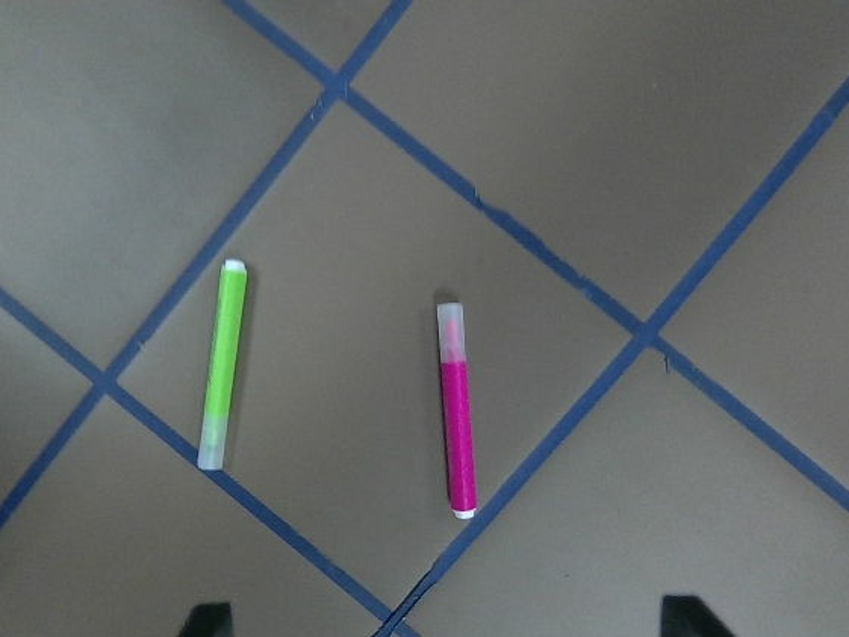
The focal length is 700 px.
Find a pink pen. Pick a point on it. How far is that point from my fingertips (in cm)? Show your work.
Where the fingertips would meet: pixel (442, 616), depth ≈ 16.0 cm
Pink pen: pixel (456, 401), depth ≈ 42.2 cm
Forward = object depth − fingertip depth = 42.2 − 16.0 = 26.2 cm
Right of the fingertips ≈ 2.8 cm
Down from the fingertips ≈ -3.5 cm
Total distance = √(forward² + right² + down²) = √(26.2² + 2.8² + (-3.5)²) = 26.6 cm
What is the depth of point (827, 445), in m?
0.414
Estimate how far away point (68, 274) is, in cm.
44.9
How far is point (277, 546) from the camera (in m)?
0.451
